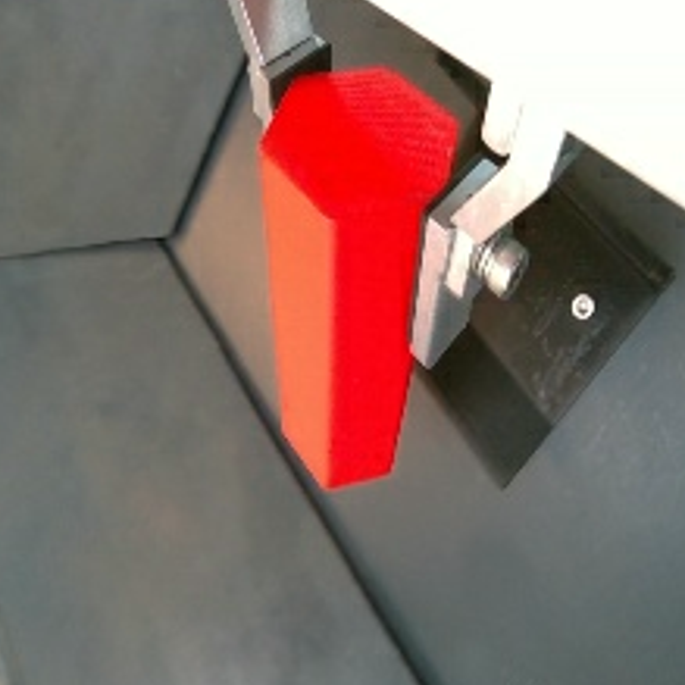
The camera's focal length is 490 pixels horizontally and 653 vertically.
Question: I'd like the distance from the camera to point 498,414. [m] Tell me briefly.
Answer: Around 0.261 meters.

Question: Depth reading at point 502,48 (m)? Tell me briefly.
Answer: Its depth is about 0.074 meters.

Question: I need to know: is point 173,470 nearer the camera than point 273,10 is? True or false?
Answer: False

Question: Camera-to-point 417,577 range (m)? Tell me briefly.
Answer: I'd estimate 0.313 meters.

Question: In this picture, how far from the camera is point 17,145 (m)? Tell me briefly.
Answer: Maybe 0.384 meters.

